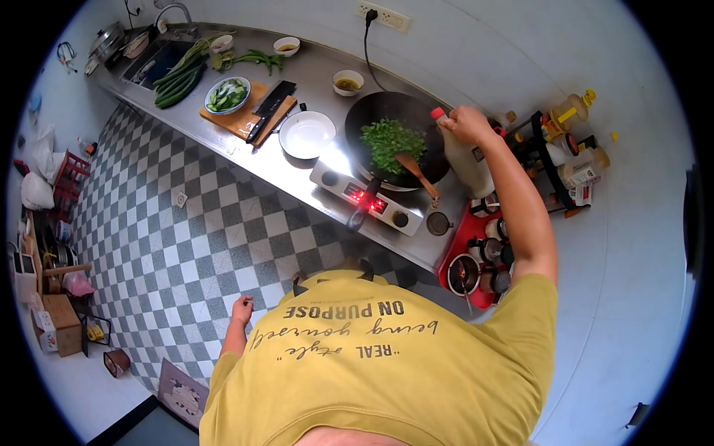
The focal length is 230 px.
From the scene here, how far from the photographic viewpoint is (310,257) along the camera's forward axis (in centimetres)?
136.7

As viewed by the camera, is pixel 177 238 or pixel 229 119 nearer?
pixel 229 119

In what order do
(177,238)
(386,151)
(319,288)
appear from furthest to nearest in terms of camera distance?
(177,238) → (386,151) → (319,288)

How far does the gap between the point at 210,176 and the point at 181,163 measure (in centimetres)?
32.2

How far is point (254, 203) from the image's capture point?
137.5cm

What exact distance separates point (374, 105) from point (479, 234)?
0.560 meters

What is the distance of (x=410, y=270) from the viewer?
1367 millimetres

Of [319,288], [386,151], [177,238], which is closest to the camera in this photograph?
[319,288]

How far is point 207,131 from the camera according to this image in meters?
0.653

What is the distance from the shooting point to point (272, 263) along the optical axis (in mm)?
1345

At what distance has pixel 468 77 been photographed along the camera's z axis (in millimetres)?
591

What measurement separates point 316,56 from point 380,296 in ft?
3.191

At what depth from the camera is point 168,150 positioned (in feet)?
4.397

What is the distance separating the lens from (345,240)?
1401 millimetres

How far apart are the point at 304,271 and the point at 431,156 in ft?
3.322

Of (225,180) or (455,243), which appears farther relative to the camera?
(225,180)

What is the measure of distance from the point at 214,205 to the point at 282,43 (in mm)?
1096

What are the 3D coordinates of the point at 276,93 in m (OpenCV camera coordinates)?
(-0.279, -0.465, 0.689)

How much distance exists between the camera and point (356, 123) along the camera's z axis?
60.3cm

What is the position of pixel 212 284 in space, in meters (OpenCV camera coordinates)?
(-0.929, 0.400, 1.258)

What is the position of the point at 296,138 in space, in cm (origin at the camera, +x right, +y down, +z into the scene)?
(-18.4, -26.9, 67.6)

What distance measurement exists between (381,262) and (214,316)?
1170mm
